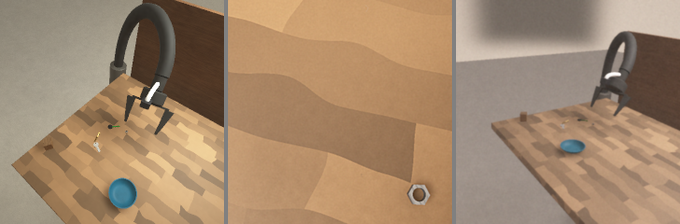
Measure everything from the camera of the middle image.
Question: is the nut seen at column 425, row 194 further away than 9 cm from cam
Answer: Yes.

Question: is the surface at column 432, row 192 further away than 9.9 cm from cam
Answer: Yes.

Question: is the surface at column 341, row 36 further away than 44 cm from cam
Answer: No.

